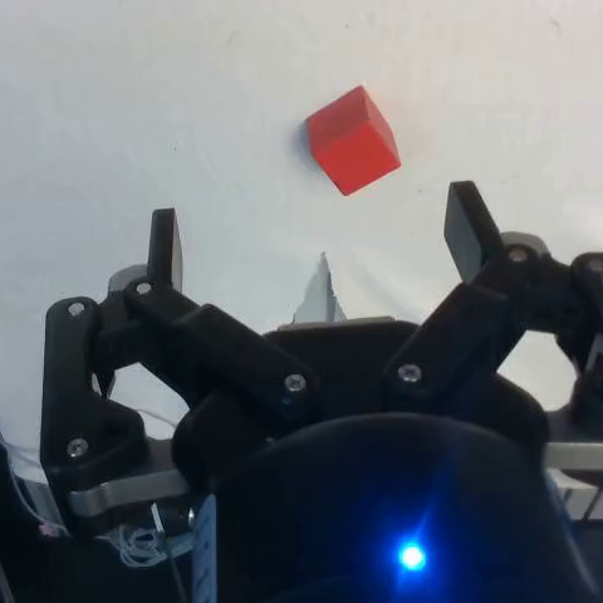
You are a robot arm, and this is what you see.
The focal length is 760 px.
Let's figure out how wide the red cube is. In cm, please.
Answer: 5.9
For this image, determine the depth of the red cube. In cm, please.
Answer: 55.1
